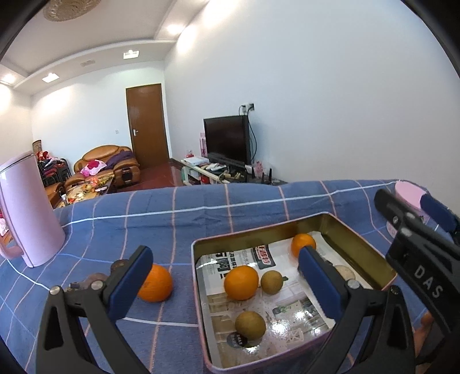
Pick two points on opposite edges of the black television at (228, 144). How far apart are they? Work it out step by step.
True span ≈ 47.7 cm
Opposite edges: (225, 116), (230, 164)
Span in pixels = √((230 − 225)² + (164 − 116)²) = 48 px
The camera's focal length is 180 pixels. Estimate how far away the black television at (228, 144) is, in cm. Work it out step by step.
Distance from the camera = focal length × true span ÷ span in pixels = 180 × 47.7 ÷ 48 = 178.9 cm
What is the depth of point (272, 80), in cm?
115.4
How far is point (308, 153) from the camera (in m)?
1.117
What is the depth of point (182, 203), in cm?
28.1
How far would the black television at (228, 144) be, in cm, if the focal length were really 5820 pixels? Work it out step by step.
Distance from the camera = focal length × true span ÷ span in pixels = 5820 × 47.7 ÷ 48 = 5783.6 cm
